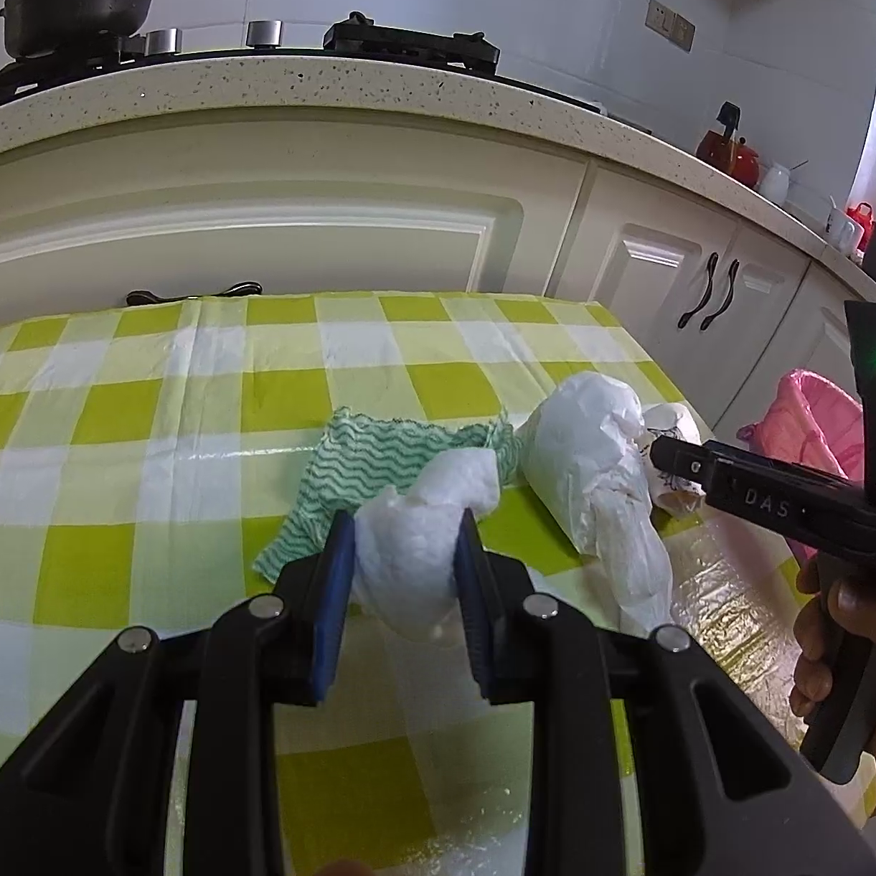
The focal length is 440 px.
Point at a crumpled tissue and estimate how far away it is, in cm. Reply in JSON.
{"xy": [417, 539], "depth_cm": 10.9}
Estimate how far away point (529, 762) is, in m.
0.137
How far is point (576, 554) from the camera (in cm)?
21.8
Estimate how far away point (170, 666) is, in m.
0.062
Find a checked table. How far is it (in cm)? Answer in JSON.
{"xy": [105, 460], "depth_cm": 21.3}
